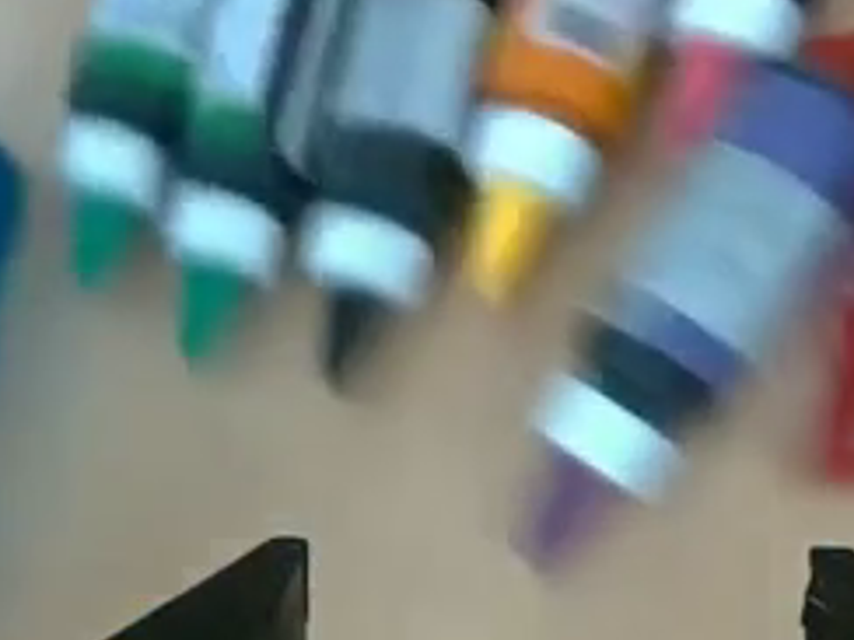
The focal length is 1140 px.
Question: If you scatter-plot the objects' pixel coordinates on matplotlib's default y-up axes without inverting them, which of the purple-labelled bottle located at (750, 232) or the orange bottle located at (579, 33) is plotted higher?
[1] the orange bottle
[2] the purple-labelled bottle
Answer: [2]

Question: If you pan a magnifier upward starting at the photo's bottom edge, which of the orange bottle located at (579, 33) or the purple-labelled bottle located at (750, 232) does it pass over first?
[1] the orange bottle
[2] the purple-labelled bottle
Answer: [2]

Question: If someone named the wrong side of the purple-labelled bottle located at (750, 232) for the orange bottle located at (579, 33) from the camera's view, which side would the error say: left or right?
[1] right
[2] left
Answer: [1]

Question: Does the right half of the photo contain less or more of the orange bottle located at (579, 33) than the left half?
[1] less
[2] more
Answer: [2]

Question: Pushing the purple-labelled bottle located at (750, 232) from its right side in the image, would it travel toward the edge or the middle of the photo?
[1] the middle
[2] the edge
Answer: [1]

